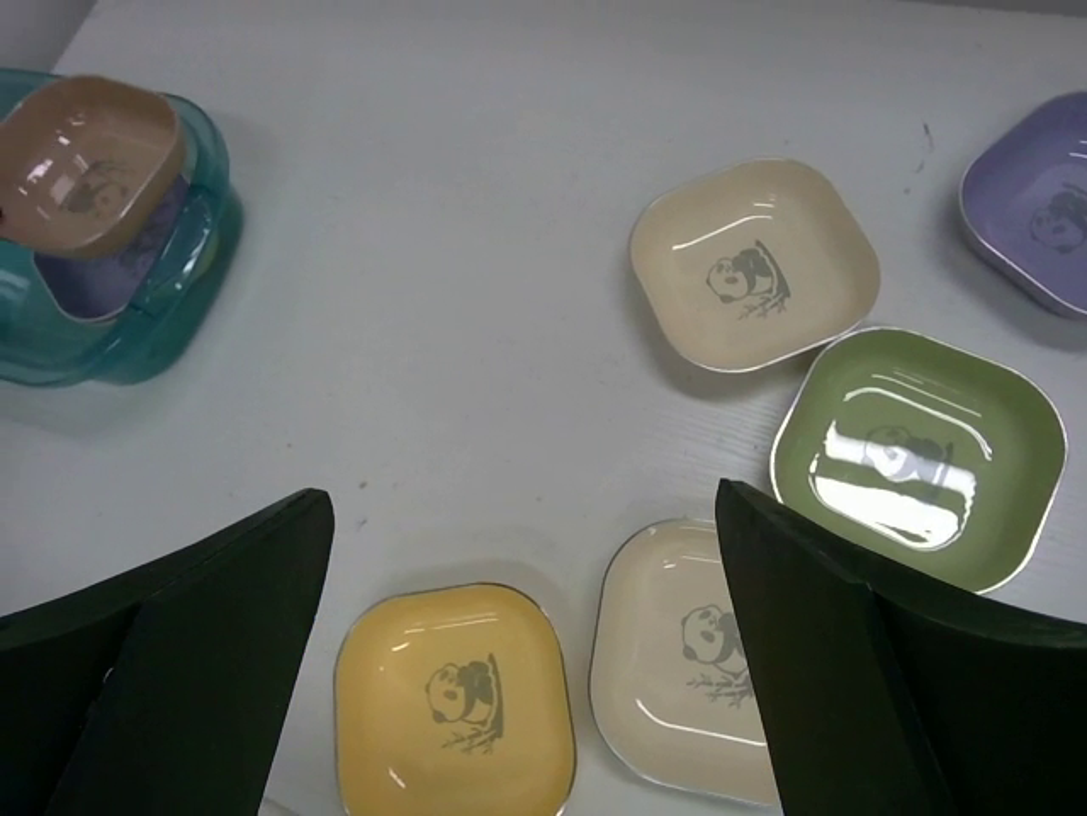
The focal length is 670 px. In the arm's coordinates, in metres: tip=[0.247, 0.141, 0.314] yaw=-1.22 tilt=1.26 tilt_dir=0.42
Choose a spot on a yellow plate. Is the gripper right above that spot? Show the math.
Yellow plate: at (454, 726)
Going straight down, the gripper lands at: (632, 613)
Error right in the picture ≈ -0.111 m
Error up in the picture ≈ -0.065 m
Picture right, in the arm's axes = (cos(yaw), sin(yaw)) = (cos(-1.22), sin(-1.22)) = (0.344, -0.939)
Picture up, in the arm's axes = (-sin(yaw), cos(yaw)) = (0.939, 0.344)
Move = error right · picture right + error up · picture up = -0.111 · (0.344, -0.939) + (-0.065) · (0.939, 0.344) = (-0.099, 0.082) m
Target = tip + move = (0.247, 0.141) + (-0.099, 0.082) = (0.148, 0.223) m
Distance to move = √((-0.099)² + 0.082²) = 0.129 m
Lined up (within 0.02 m)? 0.129 ≥ 0.02, so no
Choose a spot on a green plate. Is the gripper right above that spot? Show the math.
Green plate: at (919, 449)
Going straight down, the gripper lands at: (632, 613)
Error right in the picture ≈ 0.181 m
Error up in the picture ≈ 0.091 m
Picture right, in the arm's axes = (cos(yaw), sin(yaw)) = (cos(-1.22), sin(-1.22)) = (0.344, -0.939)
Picture up, in the arm's axes = (-sin(yaw), cos(yaw)) = (0.939, 0.344)
Move = error right · picture right + error up · picture up = 0.181 · (0.344, -0.939) + 0.091 · (0.939, 0.344) = (0.148, -0.139) m
Target = tip + move = (0.247, 0.141) + (0.148, -0.139) = (0.395, 0.002) m
Distance to move = √(0.148² + (-0.139)²) = 0.203 m
Lined up (within 0.02 m)? 0.203 ≥ 0.02, so no
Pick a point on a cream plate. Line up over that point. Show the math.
Cream plate: at (756, 267)
Going straight down, the gripper lands at: (632, 613)
Error right in the picture ≈ 0.100 m
Error up in the picture ≈ 0.230 m
Picture right, in the arm's axes = (cos(yaw), sin(yaw)) = (cos(-1.22), sin(-1.22)) = (0.344, -0.939)
Picture up, in the arm's axes = (-sin(yaw), cos(yaw)) = (0.939, 0.344)
Move = error right · picture right + error up · picture up = 0.100 · (0.344, -0.939) + 0.230 · (0.939, 0.344) = (0.250, -0.015) m
Target = tip + move = (0.247, 0.141) + (0.250, -0.015) = (0.497, 0.126) m
Distance to move = √(0.250² + (-0.015)²) = 0.250 m
Lined up to begin with (within 0.02 m)? 0.250 ≥ 0.02, so no
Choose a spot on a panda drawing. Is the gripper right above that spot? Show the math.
Panda drawing: at (462, 692)
Going straight down, the gripper lands at: (632, 613)
Error right in the picture ≈ -0.106 m
Error up in the picture ≈ -0.045 m
Picture right, in the arm's axes = (cos(yaw), sin(yaw)) = (cos(-1.22), sin(-1.22)) = (0.344, -0.939)
Picture up, in the arm's axes = (-sin(yaw), cos(yaw)) = (0.939, 0.344)
Move = error right · picture right + error up · picture up = -0.106 · (0.344, -0.939) + (-0.045) · (0.939, 0.344) = (-0.079, 0.084) m
Target = tip + move = (0.247, 0.141) + (-0.079, 0.084) = (0.168, 0.225) m
Distance to move = √((-0.079)² + 0.084²) = 0.115 m
Lined up (within 0.02 m)? 0.115 ≥ 0.02, so no
